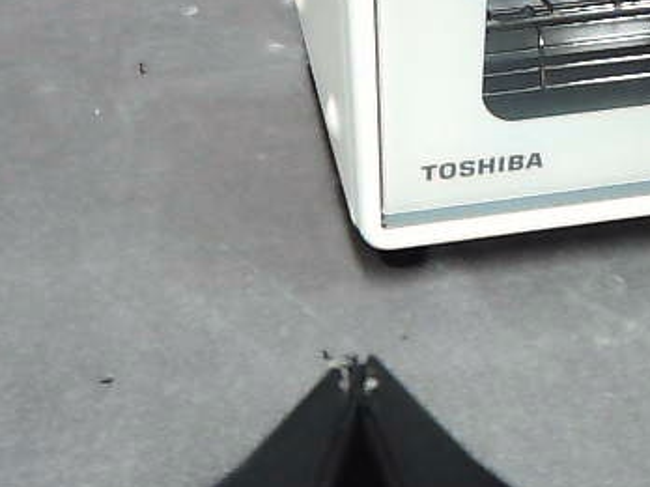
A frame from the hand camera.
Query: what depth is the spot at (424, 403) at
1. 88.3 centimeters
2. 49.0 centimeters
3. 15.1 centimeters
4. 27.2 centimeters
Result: 4
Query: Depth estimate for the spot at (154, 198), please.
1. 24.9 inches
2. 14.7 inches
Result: 2
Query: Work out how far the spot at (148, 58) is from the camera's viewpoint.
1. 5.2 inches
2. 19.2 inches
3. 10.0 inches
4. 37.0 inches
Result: 2
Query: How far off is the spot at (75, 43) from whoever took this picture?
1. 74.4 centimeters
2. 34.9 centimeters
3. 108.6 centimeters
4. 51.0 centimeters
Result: 4
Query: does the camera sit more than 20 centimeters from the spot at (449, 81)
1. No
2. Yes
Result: 2
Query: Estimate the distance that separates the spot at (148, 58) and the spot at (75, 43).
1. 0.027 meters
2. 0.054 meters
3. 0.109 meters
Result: 2
